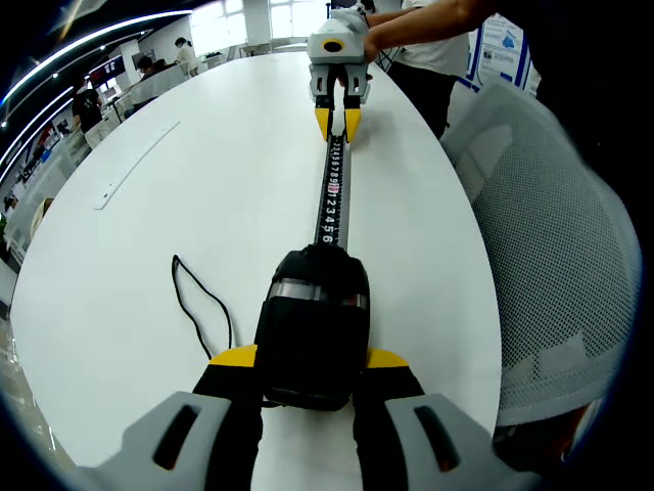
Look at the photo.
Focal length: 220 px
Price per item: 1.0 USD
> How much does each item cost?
Each item costs 1.0 USD.
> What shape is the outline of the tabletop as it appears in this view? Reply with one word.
Oval
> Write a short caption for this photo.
Two grippers hold a tape measure stretched out over a table in a busy indoor room.
> Which is the closer of the two, the spot at pixel (337, 106) or the tape measure case at pixel (312, 316)?
The tape measure case at pixel (312, 316)
> Which is nearer to the camera, would you say: the spot at pixel (175, 254) or the spot at pixel (377, 167)?
The spot at pixel (175, 254)
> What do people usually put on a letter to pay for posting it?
A postage stamp
> Range to the spot at pixel (470, 117)? Don't use digits.
Twenty-six centimetres
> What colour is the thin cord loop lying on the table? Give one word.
Black
